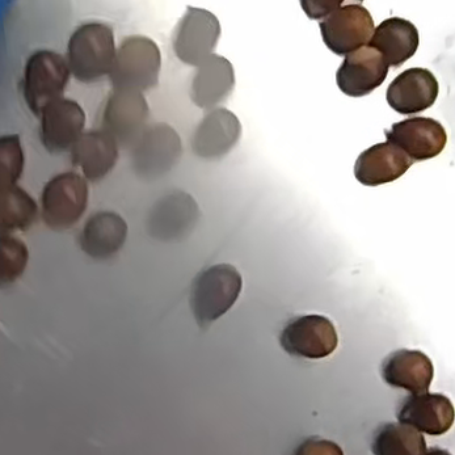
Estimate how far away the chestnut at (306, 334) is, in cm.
47.8
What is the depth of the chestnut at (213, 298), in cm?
47.2
